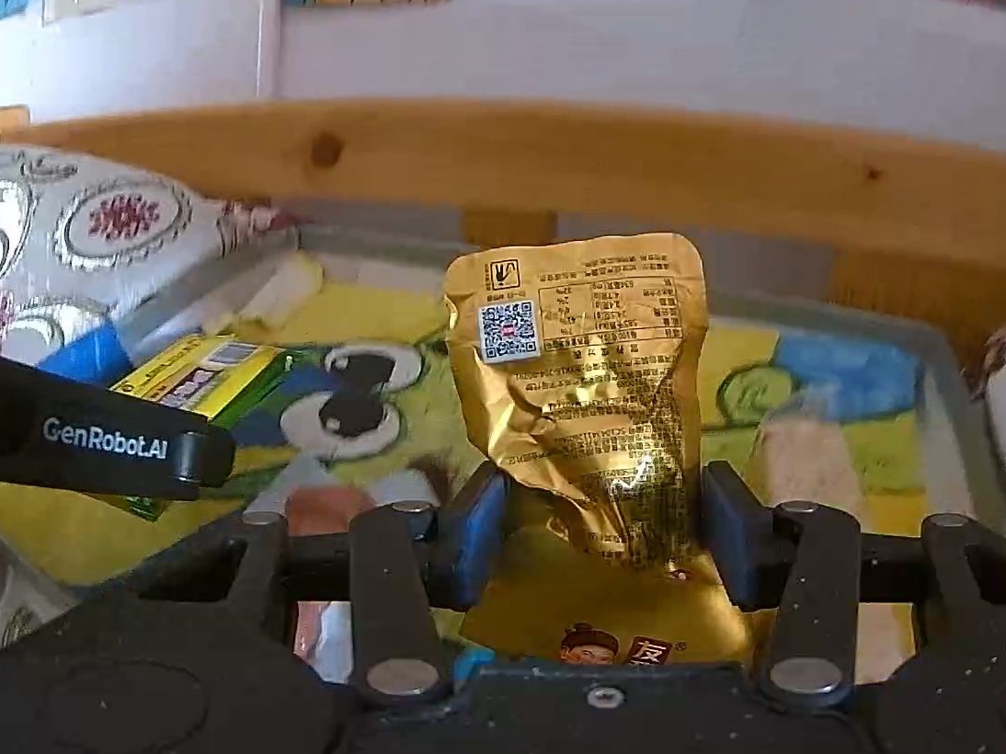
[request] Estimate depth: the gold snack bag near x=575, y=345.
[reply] Roughly 0.142 m.
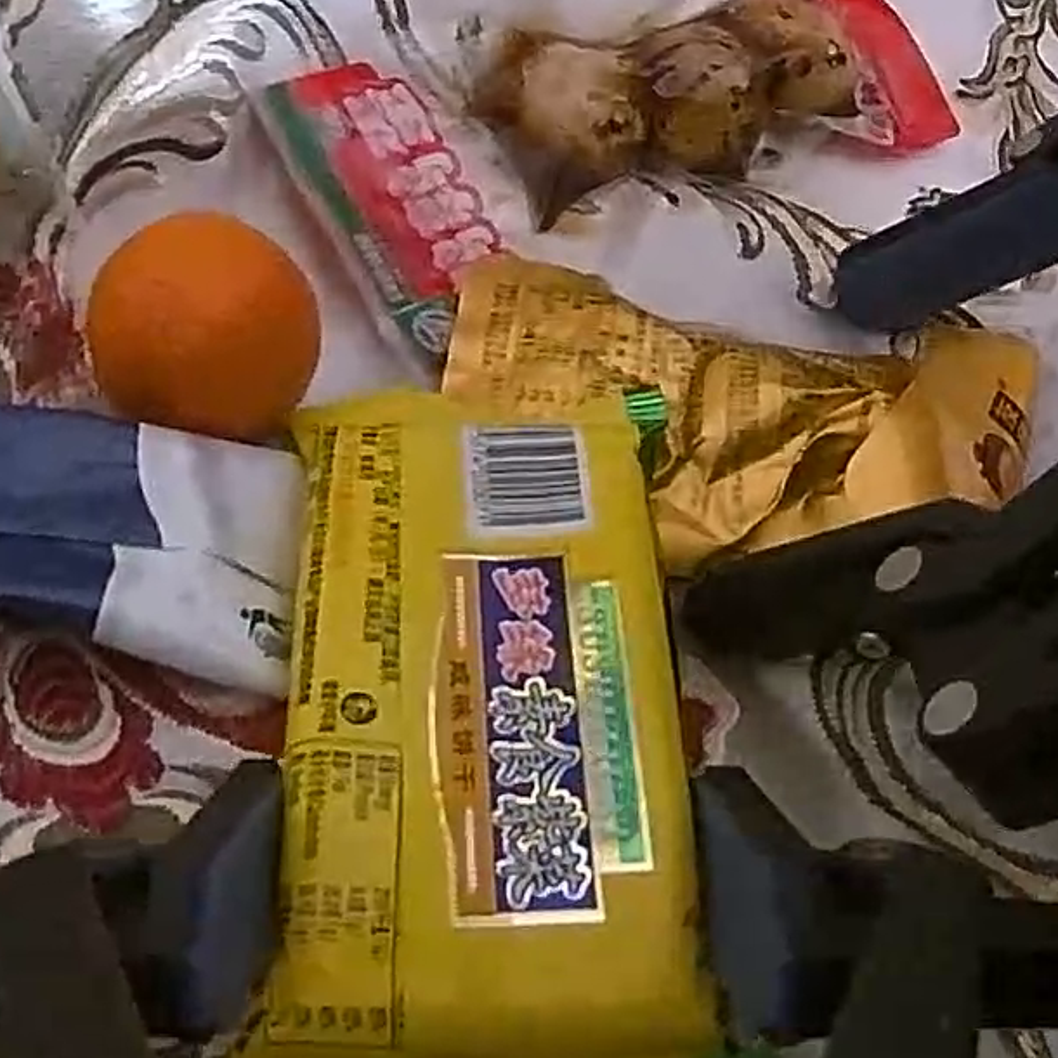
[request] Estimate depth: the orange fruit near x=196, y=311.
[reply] Roughly 0.175 m.
